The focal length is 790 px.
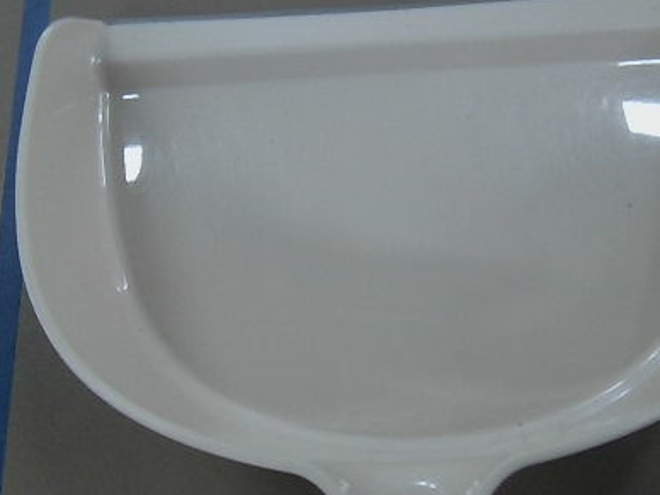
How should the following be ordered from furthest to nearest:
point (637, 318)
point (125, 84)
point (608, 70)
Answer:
1. point (125, 84)
2. point (608, 70)
3. point (637, 318)

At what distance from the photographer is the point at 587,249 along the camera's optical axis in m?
0.244

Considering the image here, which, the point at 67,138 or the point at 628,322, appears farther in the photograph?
the point at 67,138

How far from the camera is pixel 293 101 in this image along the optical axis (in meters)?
0.274

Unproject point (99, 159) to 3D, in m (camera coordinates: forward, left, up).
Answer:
(0.276, 0.078, 0.030)

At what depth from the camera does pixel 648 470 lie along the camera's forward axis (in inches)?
9.08

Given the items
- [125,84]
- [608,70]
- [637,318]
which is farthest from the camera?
[125,84]

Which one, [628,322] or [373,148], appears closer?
[628,322]

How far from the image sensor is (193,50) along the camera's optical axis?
282 mm

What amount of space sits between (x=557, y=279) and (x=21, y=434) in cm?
17.8

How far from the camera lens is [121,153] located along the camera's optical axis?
278mm

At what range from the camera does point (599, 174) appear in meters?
0.251

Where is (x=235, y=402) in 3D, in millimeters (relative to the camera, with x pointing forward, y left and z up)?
(243, 29, -48)

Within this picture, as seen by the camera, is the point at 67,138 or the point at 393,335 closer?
the point at 393,335

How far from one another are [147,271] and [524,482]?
0.137m

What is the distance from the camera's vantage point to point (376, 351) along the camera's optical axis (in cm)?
24.5

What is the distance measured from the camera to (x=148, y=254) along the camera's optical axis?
26.4cm

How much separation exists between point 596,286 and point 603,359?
2.3 centimetres

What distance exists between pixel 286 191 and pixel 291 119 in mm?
26

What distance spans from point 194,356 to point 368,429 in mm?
60

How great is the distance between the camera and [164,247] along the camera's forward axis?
0.867 feet

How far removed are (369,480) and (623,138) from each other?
13.9 cm

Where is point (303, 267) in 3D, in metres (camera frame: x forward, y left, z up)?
(0.256, 0.008, -0.007)
